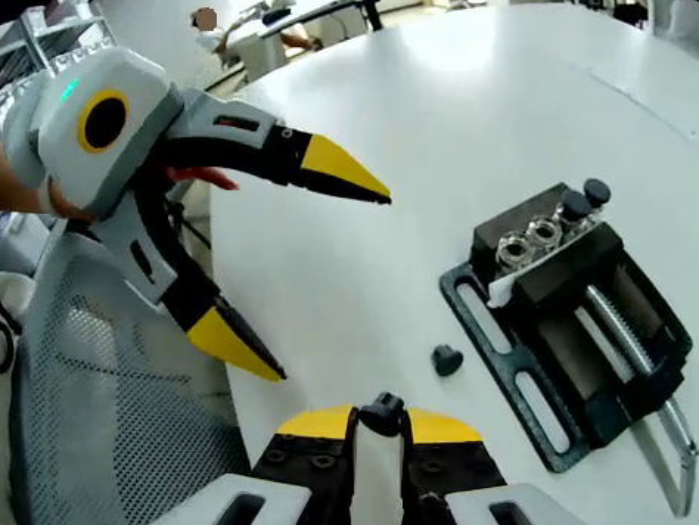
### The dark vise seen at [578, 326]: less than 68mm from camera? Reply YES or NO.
NO

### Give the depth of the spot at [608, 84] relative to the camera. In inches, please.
It's about 11.2in away.

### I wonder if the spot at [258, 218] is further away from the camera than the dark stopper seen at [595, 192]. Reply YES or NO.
YES

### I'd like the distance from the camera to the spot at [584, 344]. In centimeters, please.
Close to 13.3cm.

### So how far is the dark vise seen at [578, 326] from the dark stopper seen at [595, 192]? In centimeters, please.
Around 8.0cm, point to point.

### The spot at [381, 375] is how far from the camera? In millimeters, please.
Close to 191mm.

